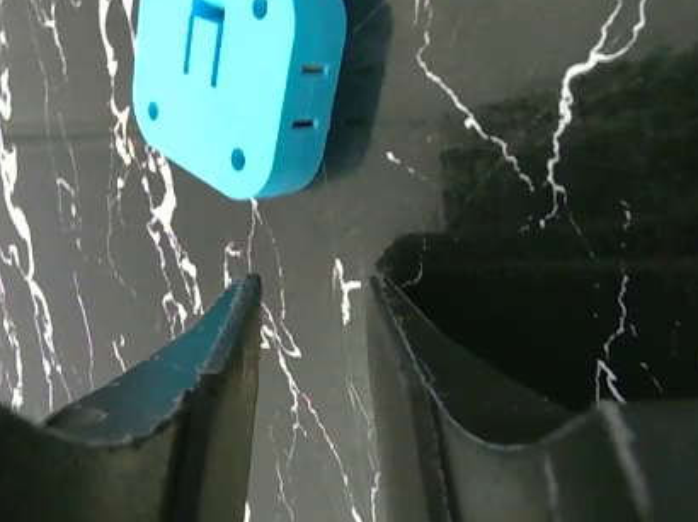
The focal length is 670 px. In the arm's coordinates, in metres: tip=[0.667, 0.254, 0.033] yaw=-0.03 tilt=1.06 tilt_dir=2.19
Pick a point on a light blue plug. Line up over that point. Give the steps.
Light blue plug: pixel (242, 28)
Spot straight below the gripper: (355, 281)
Offset right in the image ≈ -0.014 m
Offset up in the image ≈ 0.059 m
Image right, in the arm's axes = (cos(yaw), sin(yaw)) = (cos(-0.03), sin(-0.03)) = (1.000, -0.030)
Image up, in the arm's axes = (-sin(yaw), cos(yaw)) = (0.030, 1.000)
Move = offset right * image right + offset up * image up = -0.014 * (1.000, -0.030) + 0.059 * (0.030, 1.000) = (-0.012, 0.059) m
New position = tip + move = (0.667, 0.254) + (-0.012, 0.059) = (0.655, 0.313) m
Length of the move = sqrt((-0.012)^2 + 0.059^2) = 0.060 m
Lined up before the move (within 0.02 m)? 0.060 >= 0.02, so no
